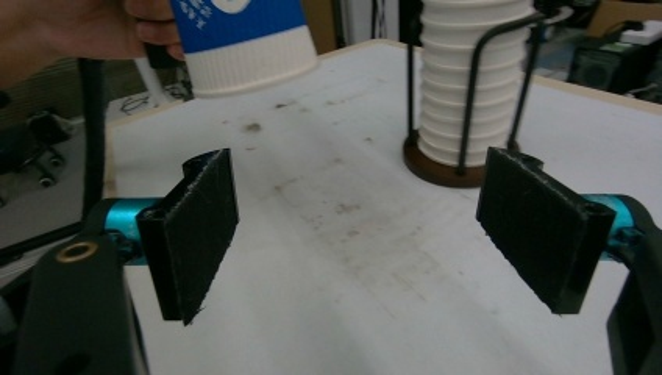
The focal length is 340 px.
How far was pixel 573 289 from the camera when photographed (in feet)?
0.25

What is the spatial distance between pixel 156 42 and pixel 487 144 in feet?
0.89

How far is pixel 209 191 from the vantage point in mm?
93

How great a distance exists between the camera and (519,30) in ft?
0.76

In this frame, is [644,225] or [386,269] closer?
[644,225]

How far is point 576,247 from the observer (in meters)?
0.07

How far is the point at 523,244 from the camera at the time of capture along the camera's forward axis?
0.293 feet

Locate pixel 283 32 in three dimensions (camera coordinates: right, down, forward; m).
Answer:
(-0.024, -0.079, 0.172)

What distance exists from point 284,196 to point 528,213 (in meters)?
0.25

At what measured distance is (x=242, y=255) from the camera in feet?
0.86

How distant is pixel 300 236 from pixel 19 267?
1476 mm

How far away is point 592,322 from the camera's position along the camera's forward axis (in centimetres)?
18.7

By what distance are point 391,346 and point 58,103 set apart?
2804 millimetres

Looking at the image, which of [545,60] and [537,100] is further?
[545,60]

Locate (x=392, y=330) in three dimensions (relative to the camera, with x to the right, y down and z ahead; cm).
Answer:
(3.6, 8.4, 19.9)

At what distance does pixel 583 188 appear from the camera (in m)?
0.27

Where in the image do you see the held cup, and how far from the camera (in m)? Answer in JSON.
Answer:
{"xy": [242, 39], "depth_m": 0.167}

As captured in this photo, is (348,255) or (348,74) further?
(348,74)
